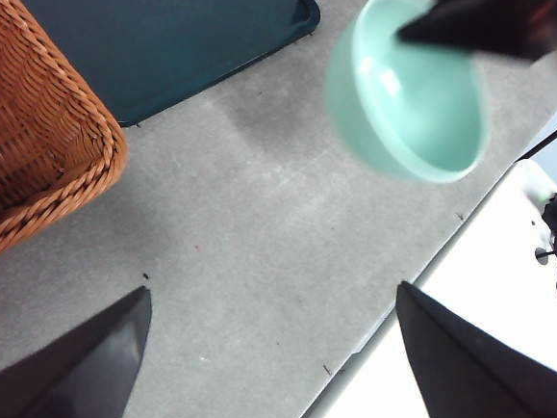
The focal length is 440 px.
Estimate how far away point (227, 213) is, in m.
0.360
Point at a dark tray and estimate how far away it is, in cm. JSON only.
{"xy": [154, 31], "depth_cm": 39.0}
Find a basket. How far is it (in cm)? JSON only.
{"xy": [53, 137], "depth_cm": 30.8}
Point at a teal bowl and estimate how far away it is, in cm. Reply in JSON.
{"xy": [406, 103], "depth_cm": 32.9}
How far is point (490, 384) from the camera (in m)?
0.077
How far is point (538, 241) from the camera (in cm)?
48.1
